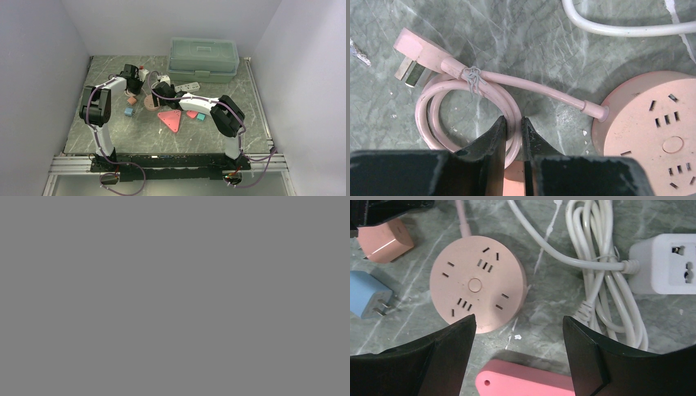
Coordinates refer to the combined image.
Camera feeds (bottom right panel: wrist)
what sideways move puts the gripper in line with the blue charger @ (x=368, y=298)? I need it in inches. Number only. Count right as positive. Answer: -6.8
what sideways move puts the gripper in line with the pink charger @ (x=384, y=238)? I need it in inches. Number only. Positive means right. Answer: -5.9
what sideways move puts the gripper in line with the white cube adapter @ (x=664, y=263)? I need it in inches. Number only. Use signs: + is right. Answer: +4.6
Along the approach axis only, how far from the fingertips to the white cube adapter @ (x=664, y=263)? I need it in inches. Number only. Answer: 1.2
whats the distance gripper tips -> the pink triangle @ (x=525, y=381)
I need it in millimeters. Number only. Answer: 72
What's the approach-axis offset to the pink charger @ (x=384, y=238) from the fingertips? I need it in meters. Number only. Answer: 0.089
